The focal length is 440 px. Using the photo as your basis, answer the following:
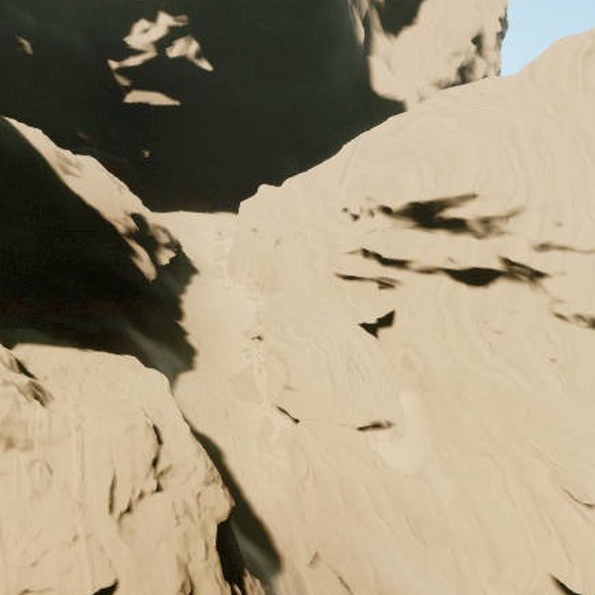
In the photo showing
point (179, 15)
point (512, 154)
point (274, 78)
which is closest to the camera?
point (512, 154)

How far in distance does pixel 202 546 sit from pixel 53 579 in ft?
19.5

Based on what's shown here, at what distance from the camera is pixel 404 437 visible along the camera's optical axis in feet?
96.0

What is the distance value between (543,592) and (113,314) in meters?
33.5

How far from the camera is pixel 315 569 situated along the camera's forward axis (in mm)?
24221

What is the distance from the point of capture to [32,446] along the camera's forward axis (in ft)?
47.8

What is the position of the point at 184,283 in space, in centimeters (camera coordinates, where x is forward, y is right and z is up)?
(4142, -1081, 123)

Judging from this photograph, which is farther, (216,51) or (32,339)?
(216,51)

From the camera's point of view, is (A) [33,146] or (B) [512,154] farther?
(B) [512,154]

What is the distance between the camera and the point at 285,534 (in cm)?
2433

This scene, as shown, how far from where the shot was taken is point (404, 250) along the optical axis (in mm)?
36343

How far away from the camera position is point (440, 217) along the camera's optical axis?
3522 centimetres

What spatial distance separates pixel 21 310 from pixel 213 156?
143 feet

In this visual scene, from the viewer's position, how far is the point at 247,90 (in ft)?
219

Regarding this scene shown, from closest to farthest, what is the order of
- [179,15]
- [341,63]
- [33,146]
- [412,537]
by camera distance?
[412,537] → [33,146] → [179,15] → [341,63]

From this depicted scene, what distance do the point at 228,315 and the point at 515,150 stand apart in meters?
25.6

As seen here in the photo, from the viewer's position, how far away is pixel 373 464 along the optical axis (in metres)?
27.1

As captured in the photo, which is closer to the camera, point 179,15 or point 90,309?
point 90,309

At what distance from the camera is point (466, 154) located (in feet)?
110

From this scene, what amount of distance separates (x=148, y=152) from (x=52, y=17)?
16.7 meters

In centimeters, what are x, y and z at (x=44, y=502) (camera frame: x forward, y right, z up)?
(1353, -848, -688)

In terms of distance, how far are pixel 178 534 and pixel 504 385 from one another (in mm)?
24994

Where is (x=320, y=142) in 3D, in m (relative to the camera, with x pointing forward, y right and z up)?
(79.38, 3.66, 26.45)
